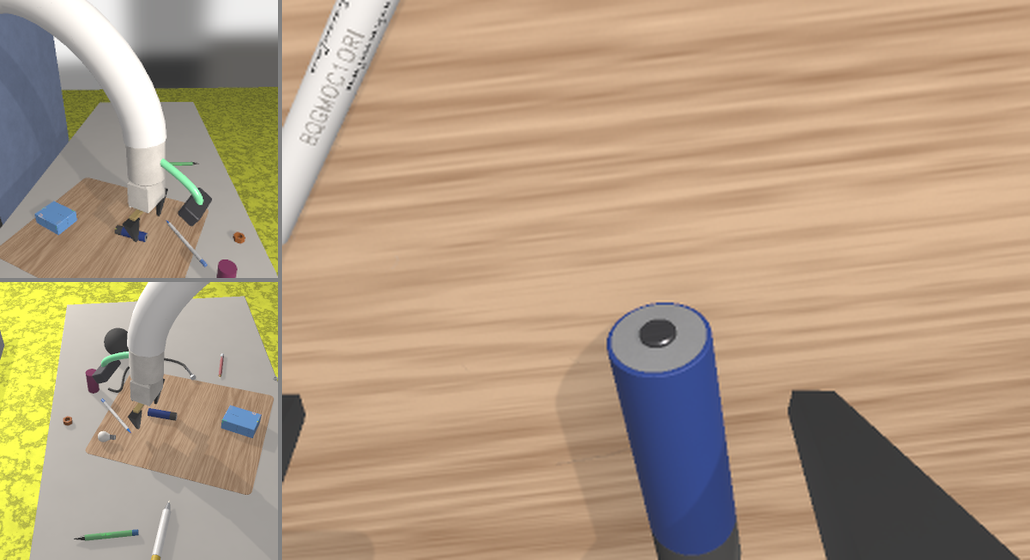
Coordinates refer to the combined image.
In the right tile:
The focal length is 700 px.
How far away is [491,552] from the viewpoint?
0.568 ft

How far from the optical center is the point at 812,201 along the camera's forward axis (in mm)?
120

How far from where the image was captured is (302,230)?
0.371ft

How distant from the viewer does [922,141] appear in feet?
0.378

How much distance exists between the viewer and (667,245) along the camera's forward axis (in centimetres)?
12.3

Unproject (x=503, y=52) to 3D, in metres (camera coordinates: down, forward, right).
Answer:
(-0.033, 0.098, -0.022)

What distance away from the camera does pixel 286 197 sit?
0.101 metres

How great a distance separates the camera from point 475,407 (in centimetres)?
14.3

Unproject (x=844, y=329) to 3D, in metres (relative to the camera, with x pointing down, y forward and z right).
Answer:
(0.009, 0.139, 0.036)

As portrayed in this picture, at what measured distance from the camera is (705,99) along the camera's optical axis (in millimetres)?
106
